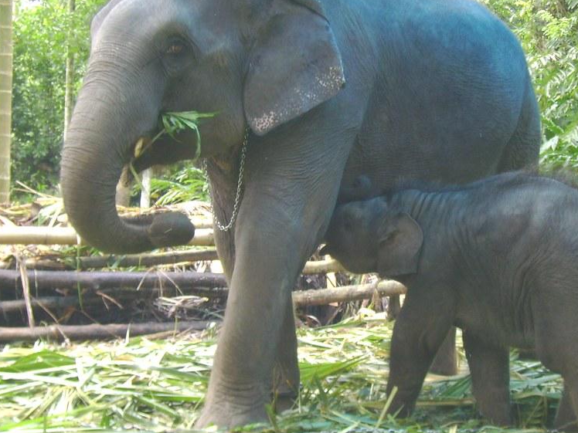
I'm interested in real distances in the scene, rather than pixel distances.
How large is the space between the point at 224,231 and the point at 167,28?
45.8 inches

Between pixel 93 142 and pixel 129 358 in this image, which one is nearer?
pixel 93 142

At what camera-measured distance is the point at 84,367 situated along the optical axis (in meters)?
4.82

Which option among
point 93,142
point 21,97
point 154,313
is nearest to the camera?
point 93,142

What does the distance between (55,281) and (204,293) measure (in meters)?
1.07

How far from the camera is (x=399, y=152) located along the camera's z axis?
4.55 meters

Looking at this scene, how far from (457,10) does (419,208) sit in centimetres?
129

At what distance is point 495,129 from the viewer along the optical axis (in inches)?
194

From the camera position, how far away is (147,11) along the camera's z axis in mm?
3571

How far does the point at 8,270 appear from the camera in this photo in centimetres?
670

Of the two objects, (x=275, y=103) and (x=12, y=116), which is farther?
(x=12, y=116)

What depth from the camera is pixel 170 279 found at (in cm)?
685

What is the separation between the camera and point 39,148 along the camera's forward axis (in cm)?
1969

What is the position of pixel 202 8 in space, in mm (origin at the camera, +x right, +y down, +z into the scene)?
(-334, -802, 3716)

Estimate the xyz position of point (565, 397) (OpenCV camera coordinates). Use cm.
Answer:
(111, 73, 390)

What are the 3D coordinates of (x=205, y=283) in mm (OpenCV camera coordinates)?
(-595, 481, 6974)

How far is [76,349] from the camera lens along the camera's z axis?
5967mm

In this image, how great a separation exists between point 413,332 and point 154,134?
1.31m

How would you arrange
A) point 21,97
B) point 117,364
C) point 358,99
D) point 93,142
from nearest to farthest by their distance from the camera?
1. point 93,142
2. point 358,99
3. point 117,364
4. point 21,97

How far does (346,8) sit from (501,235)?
1.24 meters

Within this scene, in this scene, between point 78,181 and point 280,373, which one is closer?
point 78,181

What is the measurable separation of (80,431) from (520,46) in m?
3.33

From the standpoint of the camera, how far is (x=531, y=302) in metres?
3.80
